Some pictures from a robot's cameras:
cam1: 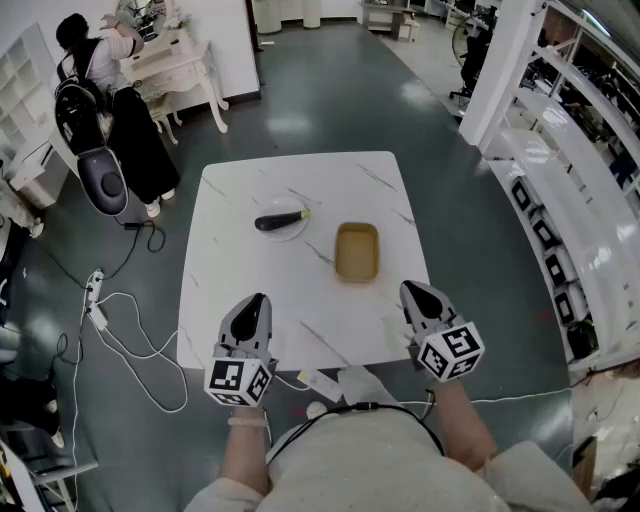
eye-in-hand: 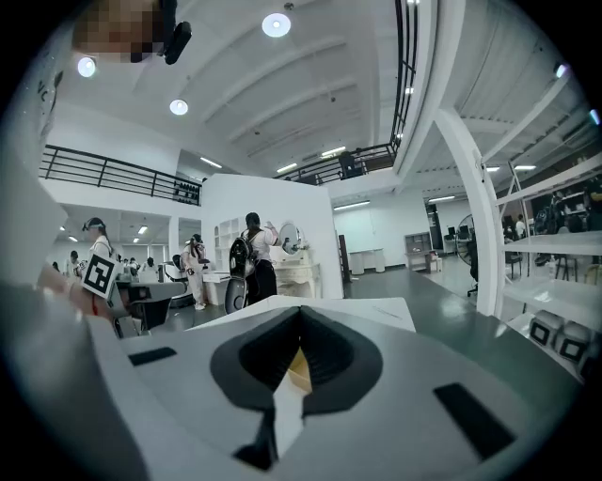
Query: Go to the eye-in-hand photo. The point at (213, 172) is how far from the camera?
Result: 604 centimetres.
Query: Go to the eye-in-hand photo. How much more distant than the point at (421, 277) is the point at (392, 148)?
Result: 65 centimetres.
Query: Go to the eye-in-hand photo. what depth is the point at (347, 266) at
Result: 355 centimetres.
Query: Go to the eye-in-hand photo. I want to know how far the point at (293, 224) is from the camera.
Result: 256 centimetres.
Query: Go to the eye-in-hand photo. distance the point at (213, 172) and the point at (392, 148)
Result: 752 centimetres.
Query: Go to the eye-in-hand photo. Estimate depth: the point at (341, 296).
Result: 220 centimetres.
